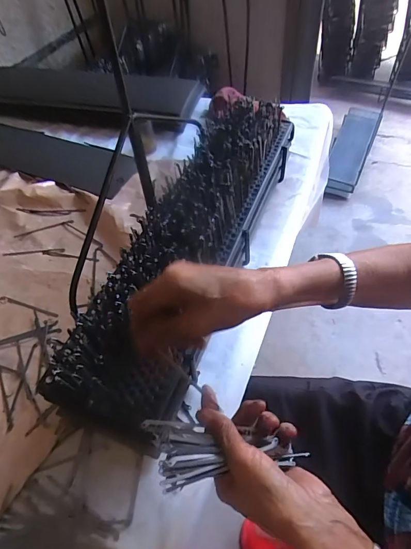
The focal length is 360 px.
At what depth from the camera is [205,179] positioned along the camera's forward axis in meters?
0.529

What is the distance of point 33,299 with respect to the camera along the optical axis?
0.592 m

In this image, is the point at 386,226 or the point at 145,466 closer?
the point at 145,466

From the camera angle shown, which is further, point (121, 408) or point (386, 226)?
point (386, 226)

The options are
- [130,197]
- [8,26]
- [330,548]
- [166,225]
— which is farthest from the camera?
[8,26]

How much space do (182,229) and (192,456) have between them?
0.269 meters

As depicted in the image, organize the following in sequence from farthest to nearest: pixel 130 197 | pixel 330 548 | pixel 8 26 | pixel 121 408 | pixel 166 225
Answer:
pixel 8 26 → pixel 130 197 → pixel 166 225 → pixel 121 408 → pixel 330 548

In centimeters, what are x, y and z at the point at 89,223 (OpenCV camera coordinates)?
(-22.5, -10.0, 70.6)

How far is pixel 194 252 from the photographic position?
1.485 ft

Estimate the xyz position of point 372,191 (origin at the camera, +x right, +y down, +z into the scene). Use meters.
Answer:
(0.753, -0.376, 1.643)

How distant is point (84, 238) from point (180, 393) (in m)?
0.399

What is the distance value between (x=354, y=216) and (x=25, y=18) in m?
1.465

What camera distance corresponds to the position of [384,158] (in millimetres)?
1781

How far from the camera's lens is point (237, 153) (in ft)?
1.912

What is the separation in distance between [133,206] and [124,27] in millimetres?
850

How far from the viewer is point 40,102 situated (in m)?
1.011

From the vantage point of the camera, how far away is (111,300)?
1.351 ft

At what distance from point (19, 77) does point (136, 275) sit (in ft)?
3.004

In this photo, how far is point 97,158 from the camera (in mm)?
867

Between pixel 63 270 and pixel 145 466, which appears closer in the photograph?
pixel 145 466

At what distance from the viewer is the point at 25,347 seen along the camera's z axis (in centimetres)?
53.5

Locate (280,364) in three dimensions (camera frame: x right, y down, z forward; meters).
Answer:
(0.240, 0.287, 1.165)

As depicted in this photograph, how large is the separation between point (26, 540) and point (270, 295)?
0.370 meters
